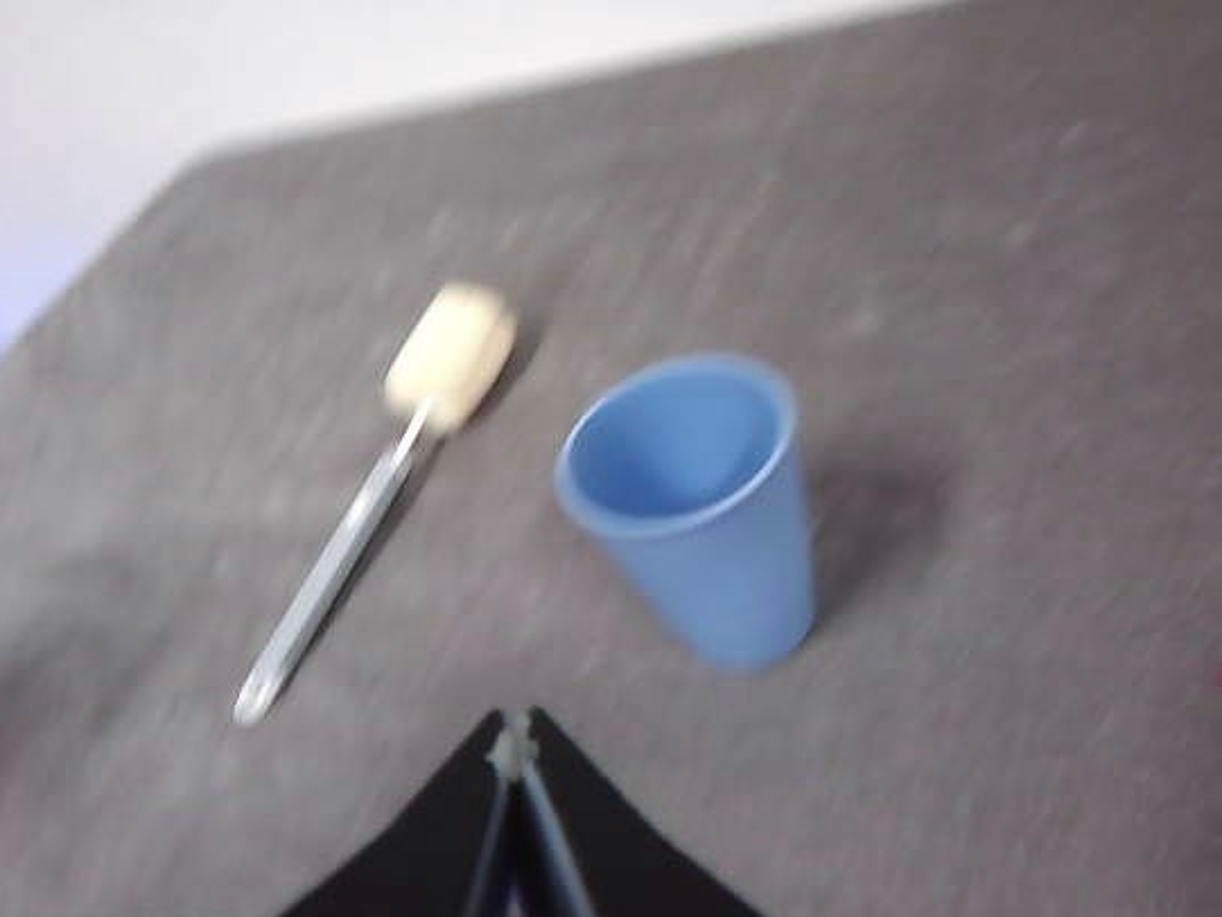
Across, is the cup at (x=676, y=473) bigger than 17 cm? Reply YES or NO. NO.
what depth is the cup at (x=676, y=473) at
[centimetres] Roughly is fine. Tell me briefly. The cup at (x=676, y=473) sits 40 cm from the camera.
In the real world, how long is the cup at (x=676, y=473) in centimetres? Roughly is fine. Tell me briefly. From one end to the other, the cup at (x=676, y=473) is roughly 11 cm.
